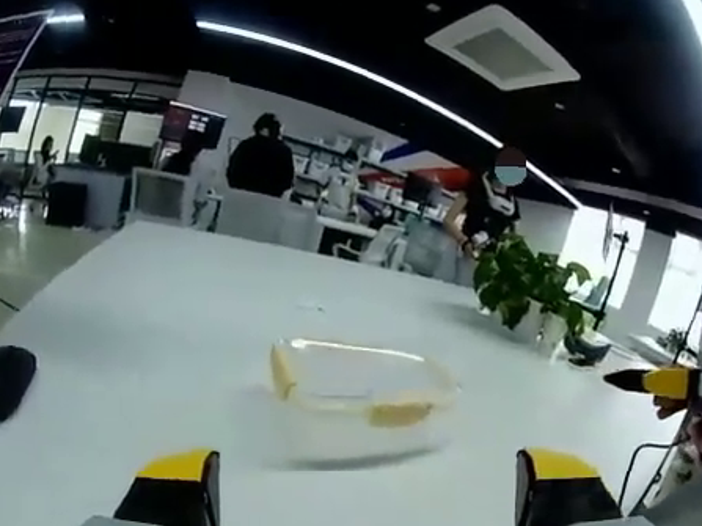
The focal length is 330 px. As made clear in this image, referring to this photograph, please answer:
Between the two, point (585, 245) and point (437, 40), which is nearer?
point (437, 40)

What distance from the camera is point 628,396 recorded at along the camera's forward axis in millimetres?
595

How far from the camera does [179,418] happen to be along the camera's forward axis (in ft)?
0.804

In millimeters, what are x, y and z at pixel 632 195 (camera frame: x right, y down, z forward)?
(4417, -1248, 3827)

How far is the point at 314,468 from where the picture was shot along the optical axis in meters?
0.238

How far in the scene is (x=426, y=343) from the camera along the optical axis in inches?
24.79

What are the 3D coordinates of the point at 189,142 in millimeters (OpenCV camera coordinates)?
(-1263, -958, 2250)

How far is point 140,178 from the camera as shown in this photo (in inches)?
71.29

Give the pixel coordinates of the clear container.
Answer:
[358,396]

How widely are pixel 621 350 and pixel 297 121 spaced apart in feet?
17.804

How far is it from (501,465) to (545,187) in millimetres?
6553

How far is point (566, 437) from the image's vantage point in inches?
14.41

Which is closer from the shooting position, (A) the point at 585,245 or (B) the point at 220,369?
(B) the point at 220,369

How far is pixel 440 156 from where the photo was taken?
5.643m

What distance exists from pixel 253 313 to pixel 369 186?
5.578 m

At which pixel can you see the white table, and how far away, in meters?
(173, 311), 0.446 meters

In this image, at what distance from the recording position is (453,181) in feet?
18.724

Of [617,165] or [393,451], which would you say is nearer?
[393,451]

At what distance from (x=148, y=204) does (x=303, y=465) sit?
2150mm
